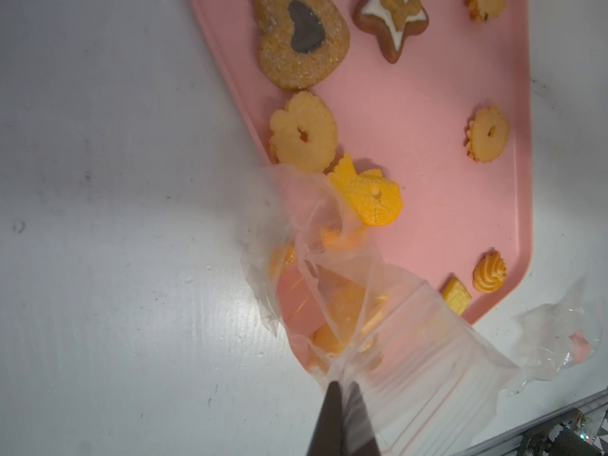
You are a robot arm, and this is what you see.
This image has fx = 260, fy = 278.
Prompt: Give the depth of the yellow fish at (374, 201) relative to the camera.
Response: Seen from the camera, the yellow fish at (374, 201) lies at a depth of 164 millimeters.

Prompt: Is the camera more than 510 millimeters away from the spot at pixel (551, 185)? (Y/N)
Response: N

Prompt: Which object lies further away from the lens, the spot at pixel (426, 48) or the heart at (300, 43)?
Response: Comparing the heart at (300, 43) and the spot at pixel (426, 48), the more distant object is the spot at pixel (426, 48).

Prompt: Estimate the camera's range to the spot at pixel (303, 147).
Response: The spot at pixel (303, 147) has a depth from the camera of 155 millimeters.

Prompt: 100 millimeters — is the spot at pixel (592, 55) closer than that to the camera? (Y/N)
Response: N

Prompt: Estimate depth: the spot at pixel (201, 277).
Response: In camera coordinates, the spot at pixel (201, 277) has a depth of 160 millimeters.

